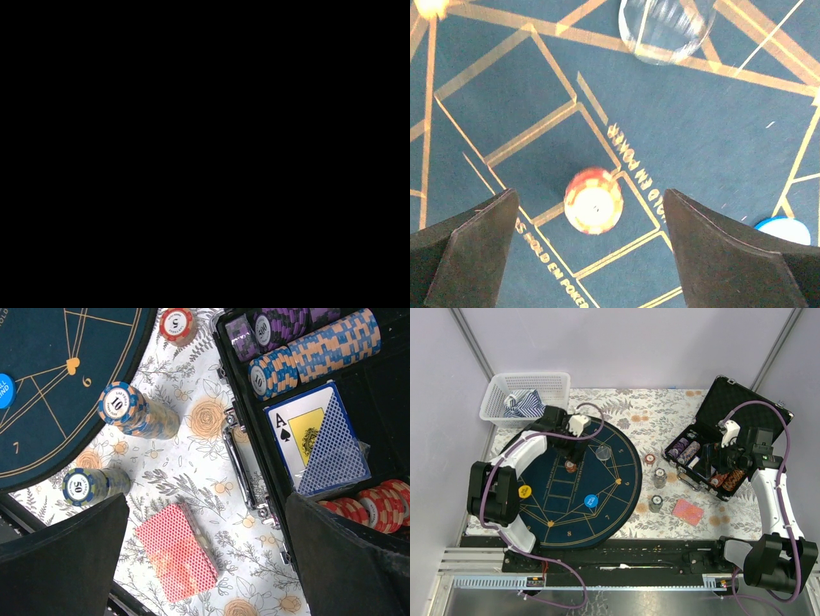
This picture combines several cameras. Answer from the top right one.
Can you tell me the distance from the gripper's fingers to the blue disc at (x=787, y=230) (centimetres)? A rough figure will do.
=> 18cm
